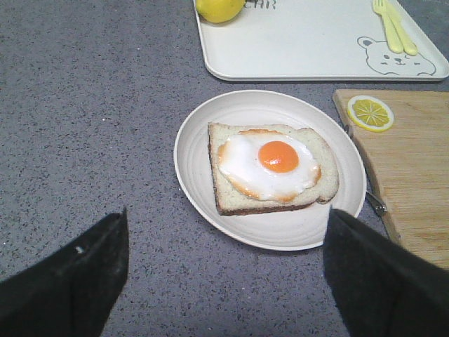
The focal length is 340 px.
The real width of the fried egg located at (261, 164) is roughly 4.2 inches.
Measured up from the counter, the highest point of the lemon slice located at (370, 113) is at 0.8 inches.
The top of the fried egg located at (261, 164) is 1.2 inches above the counter.
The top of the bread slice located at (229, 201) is 0.8 inches above the counter.
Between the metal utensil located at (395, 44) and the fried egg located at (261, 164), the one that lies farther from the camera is the metal utensil.
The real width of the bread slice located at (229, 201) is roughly 5.3 inches.
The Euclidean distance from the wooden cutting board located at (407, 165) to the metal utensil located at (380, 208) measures 2.8 inches.
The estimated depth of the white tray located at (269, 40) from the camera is 20.4 inches.
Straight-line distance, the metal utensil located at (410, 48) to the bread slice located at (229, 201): 16.6 inches.
